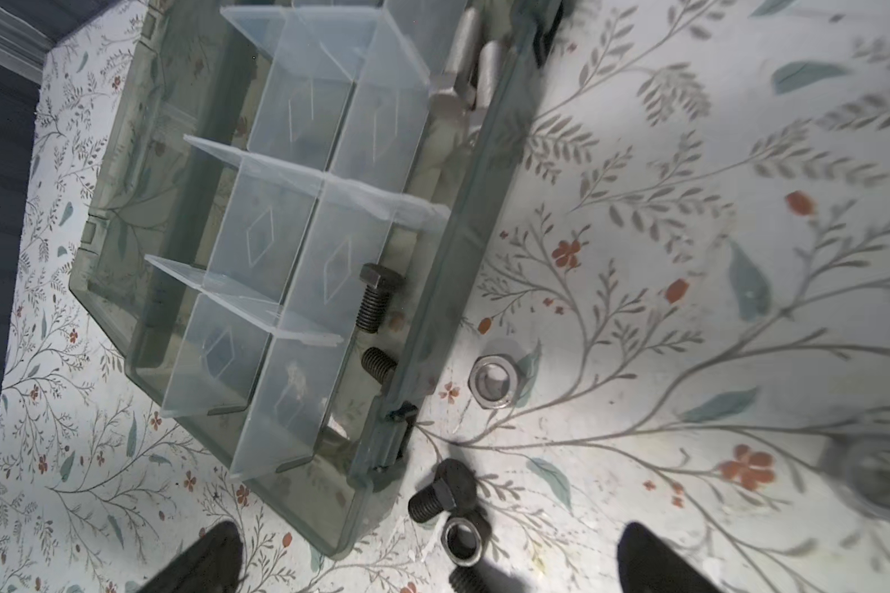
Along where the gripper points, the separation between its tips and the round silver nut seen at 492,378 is 0.097 meters.
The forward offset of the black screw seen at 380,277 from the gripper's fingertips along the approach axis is 0.127 meters.
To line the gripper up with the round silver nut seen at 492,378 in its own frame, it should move 0.033 meters right and 0.020 meters down.
